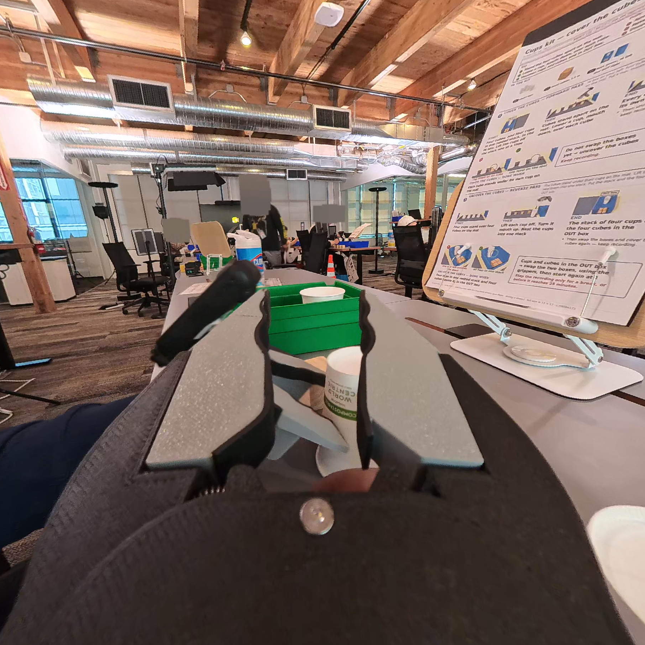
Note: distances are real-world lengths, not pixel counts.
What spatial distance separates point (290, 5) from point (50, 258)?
484.6 cm

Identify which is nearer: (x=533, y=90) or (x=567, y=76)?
(x=567, y=76)

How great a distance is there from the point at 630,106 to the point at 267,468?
1.913ft

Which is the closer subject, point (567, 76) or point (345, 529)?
point (345, 529)

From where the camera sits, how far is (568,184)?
0.384 metres

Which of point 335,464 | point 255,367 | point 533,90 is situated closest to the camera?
point 255,367

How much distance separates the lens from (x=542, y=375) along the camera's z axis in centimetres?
43.9

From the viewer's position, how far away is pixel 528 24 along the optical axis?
3367 millimetres

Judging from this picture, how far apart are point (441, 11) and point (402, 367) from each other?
4525 mm

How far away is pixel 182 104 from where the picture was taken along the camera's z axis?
3.707m

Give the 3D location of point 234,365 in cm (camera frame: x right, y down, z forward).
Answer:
(-2.7, 1.3, 8.6)

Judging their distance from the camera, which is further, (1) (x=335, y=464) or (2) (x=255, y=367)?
(1) (x=335, y=464)

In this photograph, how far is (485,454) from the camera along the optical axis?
6.5 cm

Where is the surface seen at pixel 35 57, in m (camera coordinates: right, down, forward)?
(-3.406, -3.132, 3.268)

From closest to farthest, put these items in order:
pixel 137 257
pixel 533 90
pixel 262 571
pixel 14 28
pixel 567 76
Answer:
pixel 262 571 < pixel 567 76 < pixel 533 90 < pixel 14 28 < pixel 137 257

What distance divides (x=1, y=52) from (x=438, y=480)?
5787 mm

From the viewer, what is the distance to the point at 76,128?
4384 mm

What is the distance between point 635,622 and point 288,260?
12.001ft

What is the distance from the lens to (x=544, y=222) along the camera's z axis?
1.304ft

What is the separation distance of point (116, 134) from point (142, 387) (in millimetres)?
4957

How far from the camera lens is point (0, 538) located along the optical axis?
0.220m

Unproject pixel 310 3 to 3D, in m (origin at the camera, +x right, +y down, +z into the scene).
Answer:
(-0.133, -3.290, 2.919)

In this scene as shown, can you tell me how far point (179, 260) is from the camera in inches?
134.68
